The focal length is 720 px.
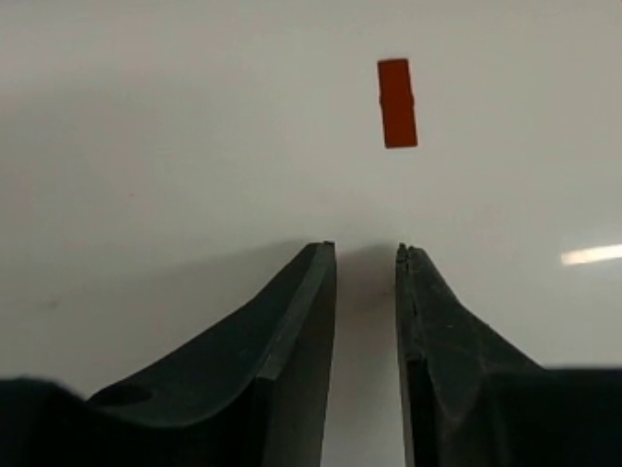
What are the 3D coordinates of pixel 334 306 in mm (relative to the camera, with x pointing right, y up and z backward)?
(5, -14, -144)

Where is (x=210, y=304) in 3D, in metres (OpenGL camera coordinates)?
(-0.020, -0.014, -0.154)

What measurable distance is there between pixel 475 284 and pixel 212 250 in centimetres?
5.5

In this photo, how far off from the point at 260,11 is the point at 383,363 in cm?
8.1

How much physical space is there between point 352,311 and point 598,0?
0.088 metres

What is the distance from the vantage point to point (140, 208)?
0.155 metres

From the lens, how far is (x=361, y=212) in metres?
0.150

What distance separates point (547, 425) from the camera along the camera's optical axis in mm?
32

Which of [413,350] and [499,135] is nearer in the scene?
[413,350]

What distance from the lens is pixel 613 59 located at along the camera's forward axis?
0.147 meters

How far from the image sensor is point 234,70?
0.155 m

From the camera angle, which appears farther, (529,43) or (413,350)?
(529,43)

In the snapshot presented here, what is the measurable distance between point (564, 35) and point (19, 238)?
124 mm

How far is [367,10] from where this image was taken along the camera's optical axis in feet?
0.512

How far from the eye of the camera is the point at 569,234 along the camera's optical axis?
0.474 ft

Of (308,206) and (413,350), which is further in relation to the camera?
(308,206)

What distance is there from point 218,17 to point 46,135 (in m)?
0.044

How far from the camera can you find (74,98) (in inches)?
6.23

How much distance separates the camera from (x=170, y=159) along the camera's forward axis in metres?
0.154

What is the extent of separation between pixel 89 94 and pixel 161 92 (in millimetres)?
15

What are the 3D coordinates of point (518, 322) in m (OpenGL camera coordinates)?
(0.043, -0.018, -0.147)
